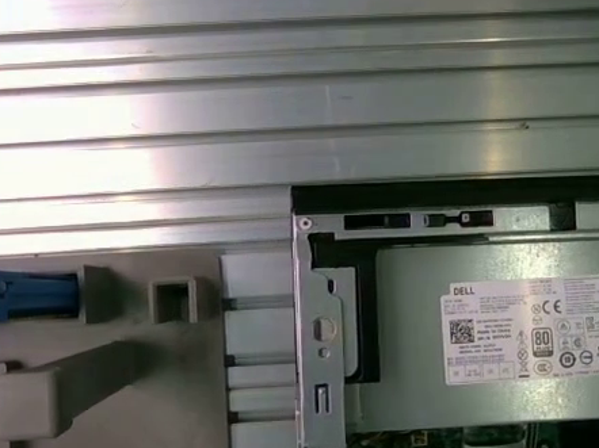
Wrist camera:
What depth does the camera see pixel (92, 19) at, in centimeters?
39.7 cm
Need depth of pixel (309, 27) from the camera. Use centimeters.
39.8 cm
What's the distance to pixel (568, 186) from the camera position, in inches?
8.5 in
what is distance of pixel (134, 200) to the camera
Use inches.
15.1 in
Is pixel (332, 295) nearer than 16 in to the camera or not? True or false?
true
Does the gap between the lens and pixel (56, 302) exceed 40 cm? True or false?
false
